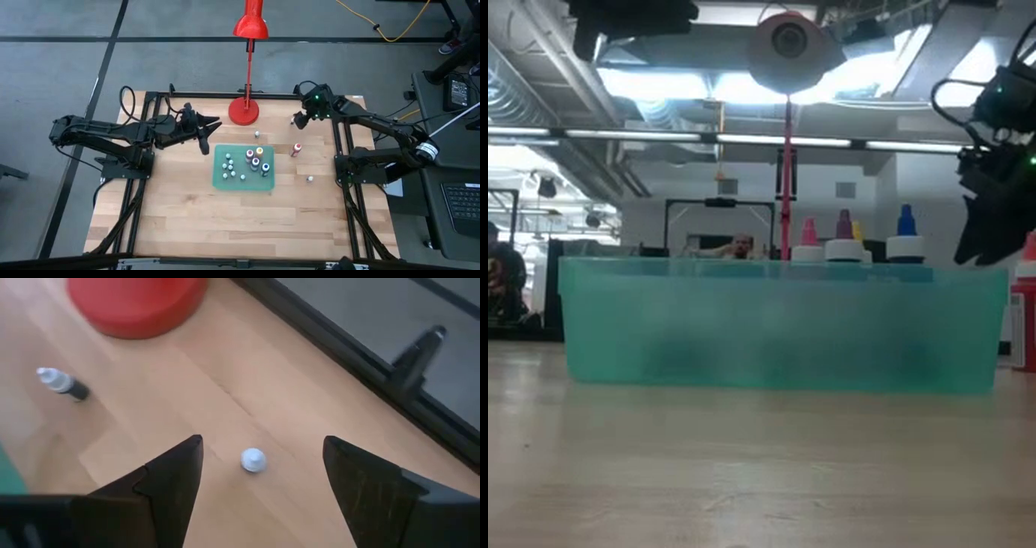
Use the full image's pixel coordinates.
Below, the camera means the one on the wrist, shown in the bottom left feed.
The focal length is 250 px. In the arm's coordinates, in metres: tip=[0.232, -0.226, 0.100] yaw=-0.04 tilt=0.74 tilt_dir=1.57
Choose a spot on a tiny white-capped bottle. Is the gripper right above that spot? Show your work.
Tiny white-capped bottle: pixel (252, 459)
Going straight down, the gripper lands at: (255, 482)
Error right in the picture ~ -0.004 m
Error up in the picture ~ 0.016 m
Picture right, in the arm's axes = (cos(yaw), sin(yaw)) = (cos(-0.04), sin(-0.04)) = (0.999, -0.040)
Picture up, in the arm's axes = (-sin(yaw), cos(yaw)) = (0.040, 0.999)
Move = error right * picture right + error up * picture up = -0.004 * (0.999, -0.040) + 0.016 * (0.040, 0.999) = (-0.003, 0.016) m
Target = tip + move = (0.232, -0.226) + (-0.003, 0.016) = (0.229, -0.210) m
Distance to move = sqrt((-0.003)**2 + 0.016**2) = 0.016 m
Lined up (within 0.02 m)? 0.016 < 0.02, so yes
